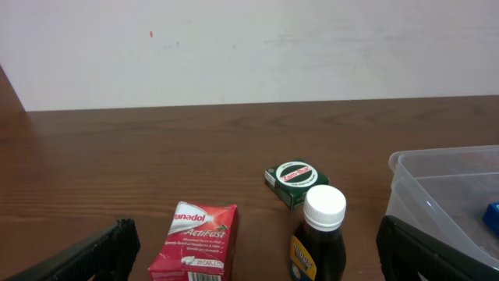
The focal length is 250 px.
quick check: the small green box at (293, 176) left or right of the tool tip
right
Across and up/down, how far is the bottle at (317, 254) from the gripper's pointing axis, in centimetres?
right by 5.3cm and down by 9.5cm
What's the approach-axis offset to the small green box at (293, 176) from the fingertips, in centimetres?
approx. 21.7cm
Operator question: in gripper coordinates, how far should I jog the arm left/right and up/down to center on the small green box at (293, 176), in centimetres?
right by 5.7cm and down by 12.2cm
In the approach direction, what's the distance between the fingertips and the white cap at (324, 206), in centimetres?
approx. 7.2cm
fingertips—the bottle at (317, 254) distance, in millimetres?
approx. 128mm
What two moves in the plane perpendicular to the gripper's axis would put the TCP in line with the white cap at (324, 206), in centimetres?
right by 5.3cm and down by 5.0cm
